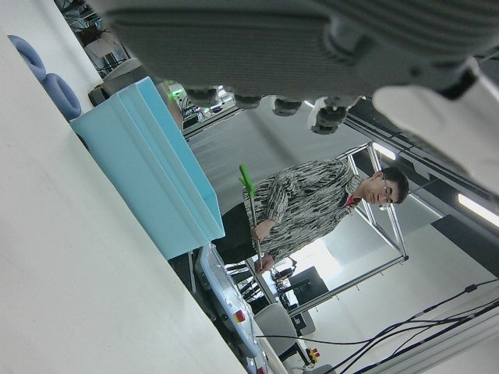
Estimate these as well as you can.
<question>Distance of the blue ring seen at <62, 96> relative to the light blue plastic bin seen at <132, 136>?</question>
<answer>7.5 inches</answer>
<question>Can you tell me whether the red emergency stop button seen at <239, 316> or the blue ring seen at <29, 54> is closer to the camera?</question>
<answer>The blue ring</answer>
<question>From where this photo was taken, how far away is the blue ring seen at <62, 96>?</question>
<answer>26.3 inches</answer>
